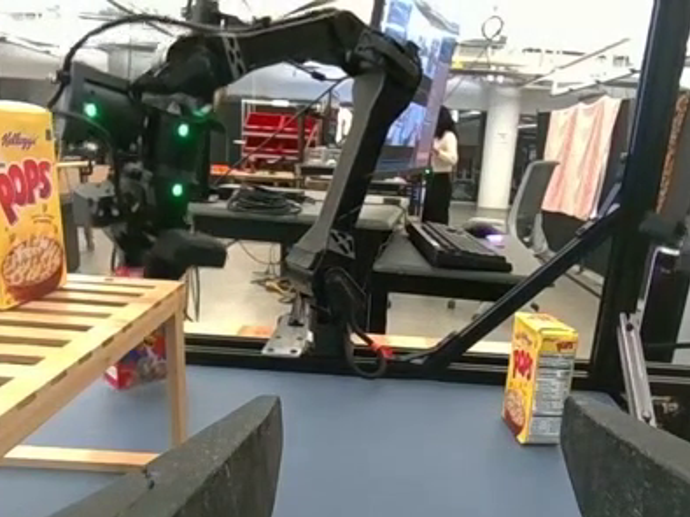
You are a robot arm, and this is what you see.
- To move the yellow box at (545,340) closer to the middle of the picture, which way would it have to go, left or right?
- Left
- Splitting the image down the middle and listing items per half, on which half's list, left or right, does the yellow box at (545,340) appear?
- Right
